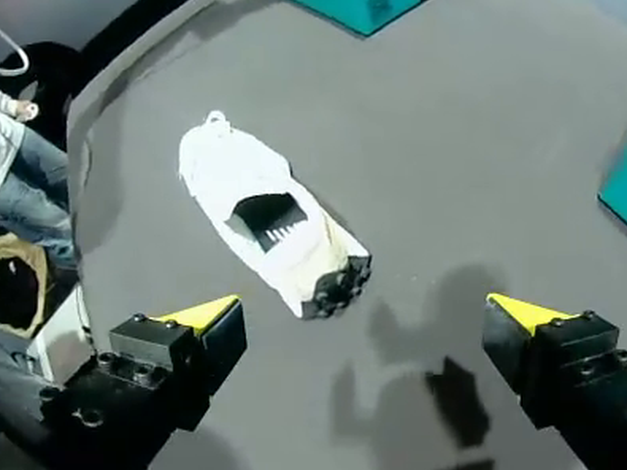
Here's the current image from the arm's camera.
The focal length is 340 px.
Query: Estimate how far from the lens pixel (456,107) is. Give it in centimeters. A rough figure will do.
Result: 36 cm
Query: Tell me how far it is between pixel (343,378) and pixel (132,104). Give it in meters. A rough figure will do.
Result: 0.65 m
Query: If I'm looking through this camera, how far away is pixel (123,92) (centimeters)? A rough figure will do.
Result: 64 cm
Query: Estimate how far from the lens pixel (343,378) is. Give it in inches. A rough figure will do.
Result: 12 in
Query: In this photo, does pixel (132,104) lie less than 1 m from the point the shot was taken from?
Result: Yes
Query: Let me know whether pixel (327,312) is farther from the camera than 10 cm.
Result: Yes
